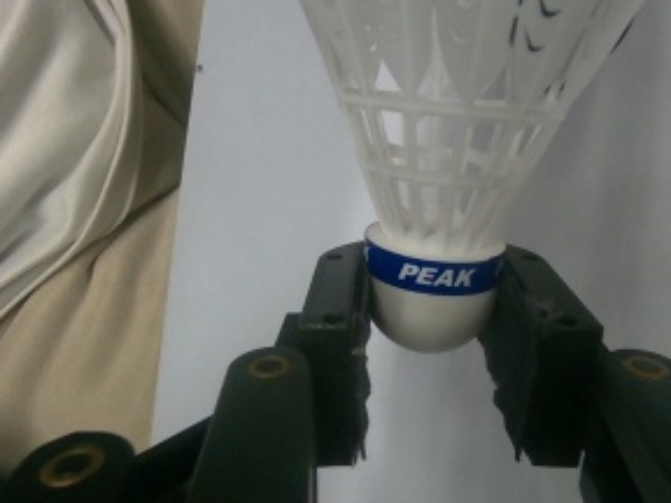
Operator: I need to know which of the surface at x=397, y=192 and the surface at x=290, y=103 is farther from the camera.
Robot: the surface at x=290, y=103
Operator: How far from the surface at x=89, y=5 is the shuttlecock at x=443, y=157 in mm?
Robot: roughly 224 mm
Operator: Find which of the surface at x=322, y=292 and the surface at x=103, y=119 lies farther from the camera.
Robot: the surface at x=103, y=119
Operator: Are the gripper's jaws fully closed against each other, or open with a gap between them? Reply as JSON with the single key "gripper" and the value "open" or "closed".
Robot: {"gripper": "open"}
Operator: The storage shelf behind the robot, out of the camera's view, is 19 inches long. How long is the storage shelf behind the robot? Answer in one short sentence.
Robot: The storage shelf is 19 inches long.
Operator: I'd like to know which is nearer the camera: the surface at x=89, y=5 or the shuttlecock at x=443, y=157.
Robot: the shuttlecock at x=443, y=157
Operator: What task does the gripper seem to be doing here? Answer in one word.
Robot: Grasping
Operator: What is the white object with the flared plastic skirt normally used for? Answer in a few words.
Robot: Playing badminton
